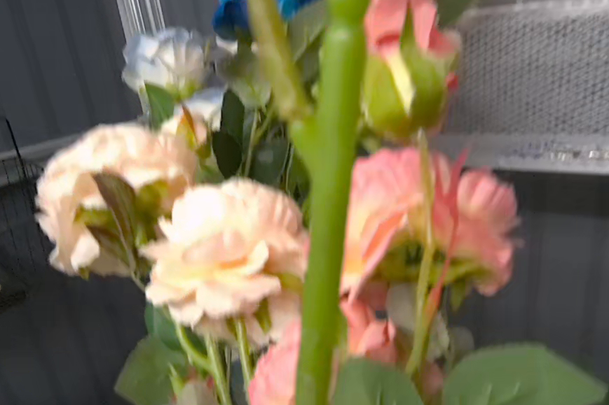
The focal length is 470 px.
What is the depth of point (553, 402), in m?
0.143
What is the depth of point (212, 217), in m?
0.189
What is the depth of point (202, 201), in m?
0.191
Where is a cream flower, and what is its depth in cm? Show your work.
Position in the image: (234, 243)
Edge pixels: (209, 333), (239, 179)
Apparent size = sqrt((239 - 209)^2 + (333 - 179)^2) = 157 px
Physical size ≈ 6.2 cm
Distance = focal length * physical size / apparent size = 470 * 6.2 / 157 = 18.6 cm
